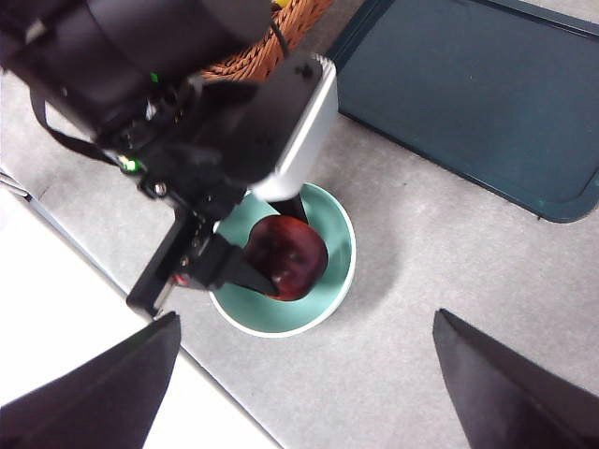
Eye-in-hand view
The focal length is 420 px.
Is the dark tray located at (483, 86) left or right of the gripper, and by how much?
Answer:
That's 14.9cm right.
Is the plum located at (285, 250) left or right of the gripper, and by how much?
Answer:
That's 1.5cm left.
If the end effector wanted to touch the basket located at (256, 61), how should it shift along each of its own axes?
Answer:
The gripper should go 4.4cm left, 7.1cm up and 28.9cm forward.
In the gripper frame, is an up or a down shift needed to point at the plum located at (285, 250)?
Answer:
To aim directly at the plum located at (285, 250), the end effector must shift, in its own frame, down.
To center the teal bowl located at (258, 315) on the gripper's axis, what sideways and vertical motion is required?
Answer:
Go 3.7cm left and 10.6cm down.
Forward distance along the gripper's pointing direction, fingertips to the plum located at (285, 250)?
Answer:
It's 15.1cm.
